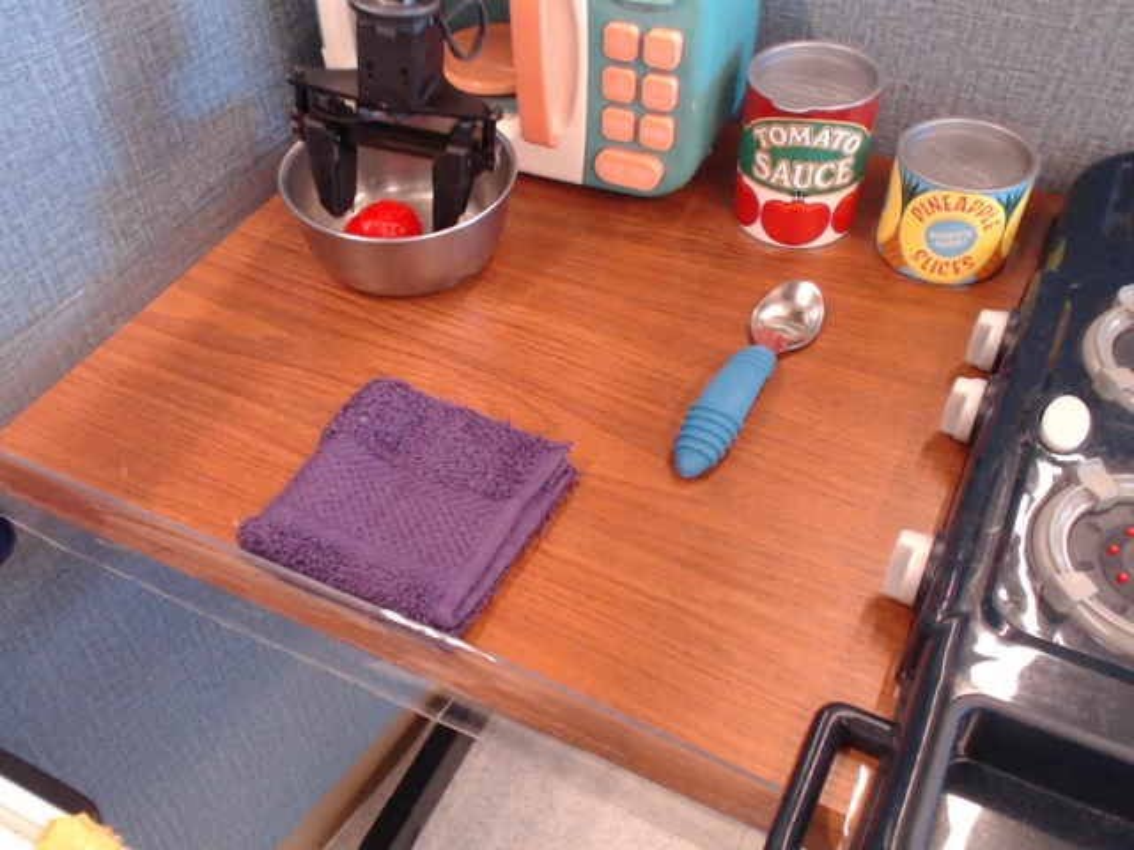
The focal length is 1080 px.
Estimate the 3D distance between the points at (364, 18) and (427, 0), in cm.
3.1
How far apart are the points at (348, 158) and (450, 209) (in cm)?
6.3
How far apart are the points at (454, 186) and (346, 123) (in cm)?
6.0
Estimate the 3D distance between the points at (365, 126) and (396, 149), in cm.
1.8
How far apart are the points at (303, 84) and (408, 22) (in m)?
0.07
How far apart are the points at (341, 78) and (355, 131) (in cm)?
2.5
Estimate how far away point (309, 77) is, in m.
0.51
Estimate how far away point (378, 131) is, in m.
0.51
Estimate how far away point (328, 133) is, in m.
0.51
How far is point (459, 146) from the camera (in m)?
0.50
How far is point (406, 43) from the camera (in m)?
0.47
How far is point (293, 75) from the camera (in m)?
0.51
